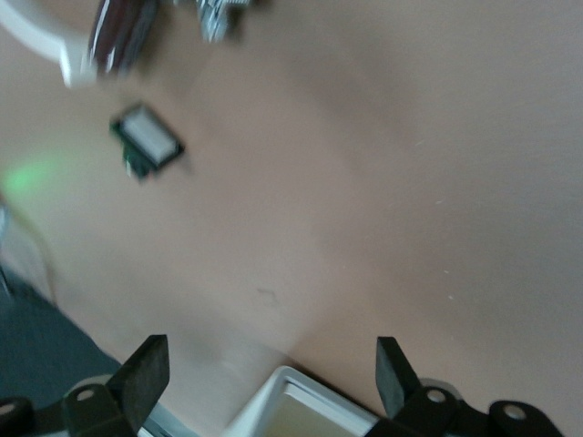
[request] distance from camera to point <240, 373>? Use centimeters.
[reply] Point <240, 373> sits about 48.6 cm away.
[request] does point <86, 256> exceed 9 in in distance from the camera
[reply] Yes.
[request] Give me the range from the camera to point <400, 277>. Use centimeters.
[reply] About 27.5 cm.
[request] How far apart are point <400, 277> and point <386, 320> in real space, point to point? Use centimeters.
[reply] roughly 5.6 cm
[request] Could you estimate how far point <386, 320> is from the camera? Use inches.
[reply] Its depth is about 12.2 in.
